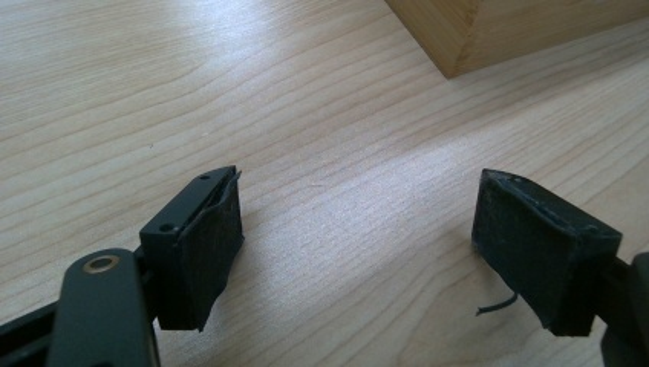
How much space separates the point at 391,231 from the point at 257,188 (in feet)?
0.15

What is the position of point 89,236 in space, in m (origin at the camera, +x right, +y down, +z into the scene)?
(-0.074, 0.016, 0.104)

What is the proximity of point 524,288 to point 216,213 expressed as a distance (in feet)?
0.23

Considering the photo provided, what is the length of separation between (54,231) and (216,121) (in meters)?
0.06

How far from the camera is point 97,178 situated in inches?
4.44

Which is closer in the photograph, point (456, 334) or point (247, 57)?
point (456, 334)

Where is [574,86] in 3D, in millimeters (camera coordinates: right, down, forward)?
(104, -41, 137)

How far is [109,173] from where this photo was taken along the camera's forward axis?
114 mm

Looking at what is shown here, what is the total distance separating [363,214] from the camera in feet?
0.36

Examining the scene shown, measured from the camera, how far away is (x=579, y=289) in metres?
0.06

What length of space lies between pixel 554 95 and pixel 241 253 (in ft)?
0.45

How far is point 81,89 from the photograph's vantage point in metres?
0.13

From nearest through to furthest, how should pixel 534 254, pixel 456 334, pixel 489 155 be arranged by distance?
1. pixel 534 254
2. pixel 456 334
3. pixel 489 155

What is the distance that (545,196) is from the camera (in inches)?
2.80

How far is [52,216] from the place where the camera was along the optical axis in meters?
0.11

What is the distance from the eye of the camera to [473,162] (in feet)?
0.39

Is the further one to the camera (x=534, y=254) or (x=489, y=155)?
(x=489, y=155)
